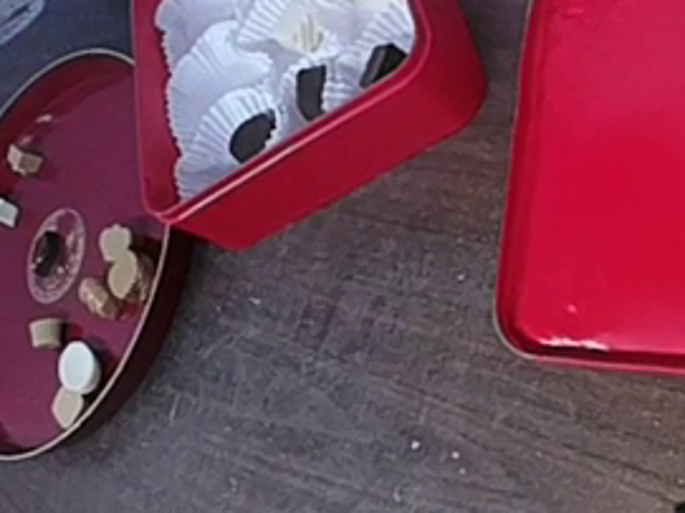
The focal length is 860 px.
Q1. Less than 40 inches between the lens and pixel (380,200)? Reply YES or NO.
A1. YES

Q2. What's farther from the viewpoint: pixel (425,178) or pixel (567,362)?
A2. Pixel (425,178), it's more distant.

Q3. Find the distance between pixel (218,264) and pixel (385,99). In inches, please.
A3. About 6.3 inches apart.

Q4. Who's farther from the camera here, pixel (385,99) or pixel (218,264)?
A4. Pixel (218,264), by depth.

Q5. Find the depth of pixel (360,410). In inches, please.
A5. I'd estimate 16.1 inches.

